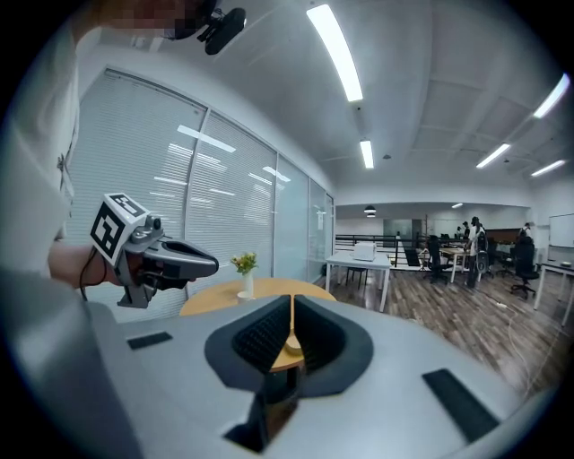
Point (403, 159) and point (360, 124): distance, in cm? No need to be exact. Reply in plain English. The direct distance between point (403, 159) and point (360, 124) works out to 226 cm.
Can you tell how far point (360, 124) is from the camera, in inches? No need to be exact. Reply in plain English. From the viewpoint of this photo, point (360, 124) is 98 in away.
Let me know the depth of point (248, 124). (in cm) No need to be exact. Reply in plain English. The distance from the camera to point (248, 124) is 142 cm.
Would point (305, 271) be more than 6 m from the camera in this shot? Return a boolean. false
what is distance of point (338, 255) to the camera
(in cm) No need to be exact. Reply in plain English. The estimated depth of point (338, 255) from the camera is 243 cm.
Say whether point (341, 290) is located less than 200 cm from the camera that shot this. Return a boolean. false
